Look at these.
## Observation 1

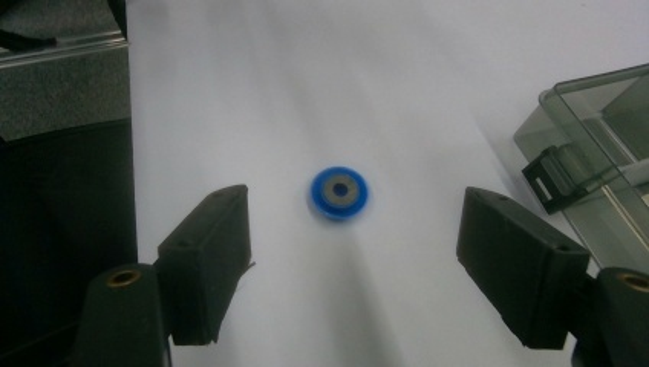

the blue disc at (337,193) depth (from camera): 0.17 metres.
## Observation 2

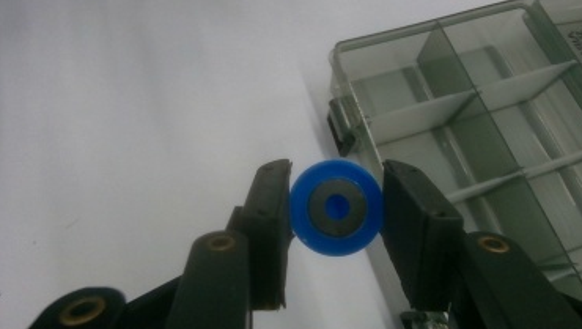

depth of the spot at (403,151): 0.21 metres.
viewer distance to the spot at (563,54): 0.19 metres.
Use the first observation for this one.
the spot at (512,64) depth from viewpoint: 0.22 metres.
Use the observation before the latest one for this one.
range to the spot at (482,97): 0.21 metres.
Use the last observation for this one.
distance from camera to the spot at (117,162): 0.21 metres.
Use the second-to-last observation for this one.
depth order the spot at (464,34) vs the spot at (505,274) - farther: The spot at (464,34).
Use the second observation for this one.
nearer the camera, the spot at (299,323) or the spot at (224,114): The spot at (299,323).
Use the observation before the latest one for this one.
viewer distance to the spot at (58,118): 0.98 metres.
